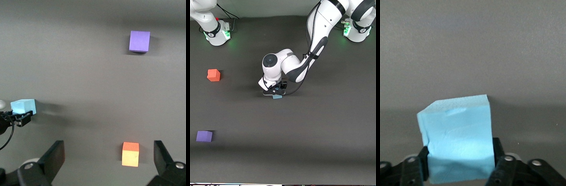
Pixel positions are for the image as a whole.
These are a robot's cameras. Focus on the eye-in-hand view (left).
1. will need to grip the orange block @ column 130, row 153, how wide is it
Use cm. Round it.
6
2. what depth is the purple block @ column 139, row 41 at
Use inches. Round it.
19
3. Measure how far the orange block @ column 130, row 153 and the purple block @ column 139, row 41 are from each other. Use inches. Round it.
16
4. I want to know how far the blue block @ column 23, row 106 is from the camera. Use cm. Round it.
57
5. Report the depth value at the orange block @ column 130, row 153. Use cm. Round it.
56
